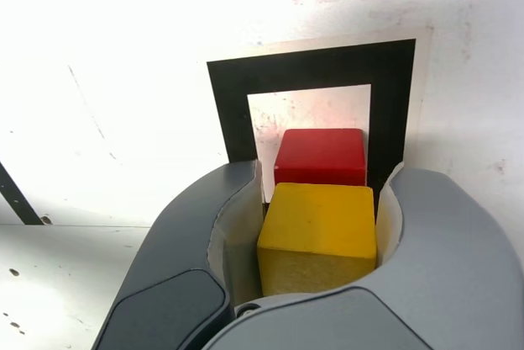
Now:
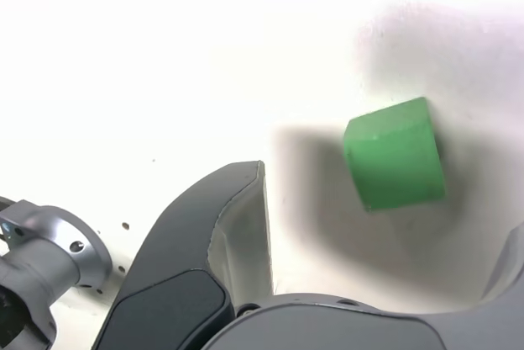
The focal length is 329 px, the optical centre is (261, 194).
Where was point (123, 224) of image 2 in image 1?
out of view
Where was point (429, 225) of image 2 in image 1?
out of view
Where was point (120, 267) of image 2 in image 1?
out of view
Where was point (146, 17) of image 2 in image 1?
out of view
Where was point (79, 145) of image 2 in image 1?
out of view
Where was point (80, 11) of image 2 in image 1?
out of view
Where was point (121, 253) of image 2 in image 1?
out of view
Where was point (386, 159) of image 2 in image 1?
out of view
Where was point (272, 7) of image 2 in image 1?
out of view
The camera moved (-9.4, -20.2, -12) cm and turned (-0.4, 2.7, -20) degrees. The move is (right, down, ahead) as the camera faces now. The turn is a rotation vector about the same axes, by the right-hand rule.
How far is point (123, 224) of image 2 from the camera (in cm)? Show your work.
Match in image 1: out of view, so can't triangulate
Estimated depth ≈ 30.7 cm
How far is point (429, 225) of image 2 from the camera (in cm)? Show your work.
Match in image 1: out of view, so can't triangulate
Estimated depth ≈ 20.5 cm
